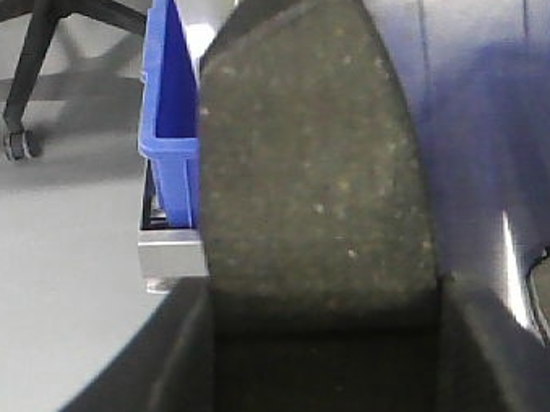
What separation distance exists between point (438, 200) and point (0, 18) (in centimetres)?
142.5

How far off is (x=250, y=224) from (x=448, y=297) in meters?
0.030

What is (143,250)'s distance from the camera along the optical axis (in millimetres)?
939

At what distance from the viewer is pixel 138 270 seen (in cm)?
136.0

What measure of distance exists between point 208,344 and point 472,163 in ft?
1.089

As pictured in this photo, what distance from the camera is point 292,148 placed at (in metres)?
0.113

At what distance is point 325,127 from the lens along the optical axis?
0.368 ft

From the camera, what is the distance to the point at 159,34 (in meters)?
0.913

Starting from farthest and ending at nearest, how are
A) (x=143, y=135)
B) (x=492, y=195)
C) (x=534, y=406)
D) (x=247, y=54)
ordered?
(x=143, y=135) → (x=492, y=195) → (x=247, y=54) → (x=534, y=406)

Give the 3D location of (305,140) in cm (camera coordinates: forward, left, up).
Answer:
(11.3, -0.4, 0.9)

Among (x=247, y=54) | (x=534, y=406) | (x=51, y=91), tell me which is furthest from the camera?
(x=51, y=91)

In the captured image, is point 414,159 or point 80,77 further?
point 80,77

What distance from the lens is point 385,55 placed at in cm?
11.3

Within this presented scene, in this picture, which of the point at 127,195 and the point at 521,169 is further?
the point at 127,195

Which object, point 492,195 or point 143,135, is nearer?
point 492,195

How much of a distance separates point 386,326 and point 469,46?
39.2 cm

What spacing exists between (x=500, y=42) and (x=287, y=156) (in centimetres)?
40.0

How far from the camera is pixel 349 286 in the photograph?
0.116 meters

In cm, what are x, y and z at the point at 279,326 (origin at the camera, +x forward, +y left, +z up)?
(11.8, -0.1, -1.7)

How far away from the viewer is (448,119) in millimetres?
444

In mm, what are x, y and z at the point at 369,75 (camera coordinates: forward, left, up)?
(111, -13, 18)

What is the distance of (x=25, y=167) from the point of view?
1.521 m

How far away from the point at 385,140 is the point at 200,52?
54.0 centimetres
